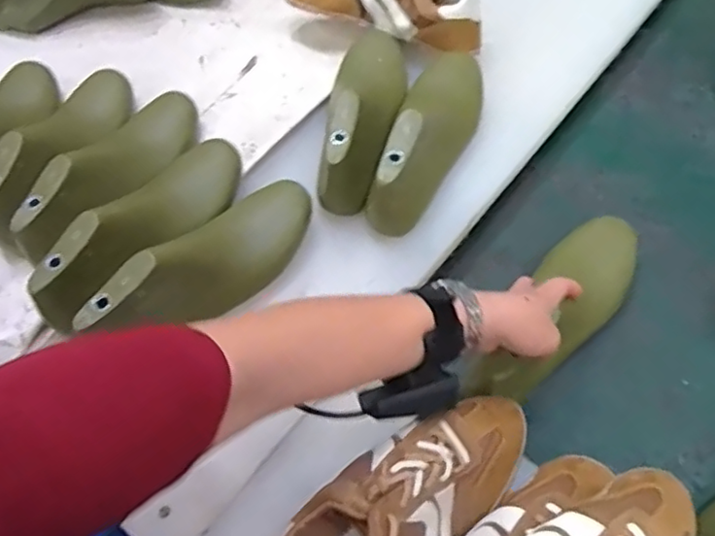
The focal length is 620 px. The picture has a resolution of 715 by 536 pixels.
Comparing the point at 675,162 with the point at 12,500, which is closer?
the point at 12,500

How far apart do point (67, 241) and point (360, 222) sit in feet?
0.912

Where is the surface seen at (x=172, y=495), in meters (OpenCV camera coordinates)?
(-0.151, 0.186, 0.507)

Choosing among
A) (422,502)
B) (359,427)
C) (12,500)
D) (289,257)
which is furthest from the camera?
(289,257)

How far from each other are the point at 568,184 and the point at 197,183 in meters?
0.416

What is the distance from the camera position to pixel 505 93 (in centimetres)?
73.6

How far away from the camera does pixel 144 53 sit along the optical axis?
0.808 meters

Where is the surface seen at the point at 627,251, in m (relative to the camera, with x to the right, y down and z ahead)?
(0.262, -0.016, 0.612)

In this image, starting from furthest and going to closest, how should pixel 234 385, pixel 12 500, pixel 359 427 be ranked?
pixel 359 427
pixel 234 385
pixel 12 500

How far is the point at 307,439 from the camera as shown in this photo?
1.723ft

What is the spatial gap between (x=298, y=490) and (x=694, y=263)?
469mm

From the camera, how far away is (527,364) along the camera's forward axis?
52.5 centimetres

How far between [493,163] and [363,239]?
166 mm

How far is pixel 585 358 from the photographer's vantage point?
61.2 centimetres

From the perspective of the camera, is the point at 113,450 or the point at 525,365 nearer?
the point at 113,450

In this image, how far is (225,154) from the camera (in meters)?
0.656

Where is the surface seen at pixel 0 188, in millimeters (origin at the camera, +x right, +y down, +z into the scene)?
(-341, -76, 589)

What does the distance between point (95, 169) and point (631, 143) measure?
61.0cm

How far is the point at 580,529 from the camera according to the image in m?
0.381

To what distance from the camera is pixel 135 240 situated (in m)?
0.568

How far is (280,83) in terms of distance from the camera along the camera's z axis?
755 mm

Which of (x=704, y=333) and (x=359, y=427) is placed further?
(x=704, y=333)

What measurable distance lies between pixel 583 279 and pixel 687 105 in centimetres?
33.6
